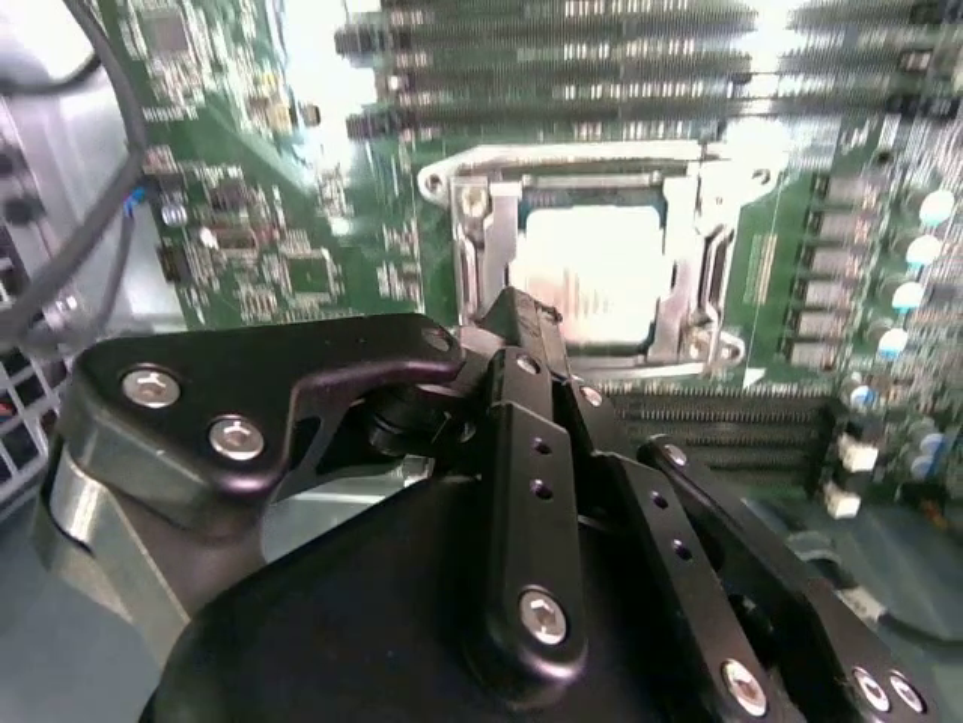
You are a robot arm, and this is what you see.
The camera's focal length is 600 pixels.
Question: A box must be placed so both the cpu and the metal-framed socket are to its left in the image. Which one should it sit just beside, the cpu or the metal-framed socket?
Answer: the cpu

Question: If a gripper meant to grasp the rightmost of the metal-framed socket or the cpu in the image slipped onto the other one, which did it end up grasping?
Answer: the metal-framed socket

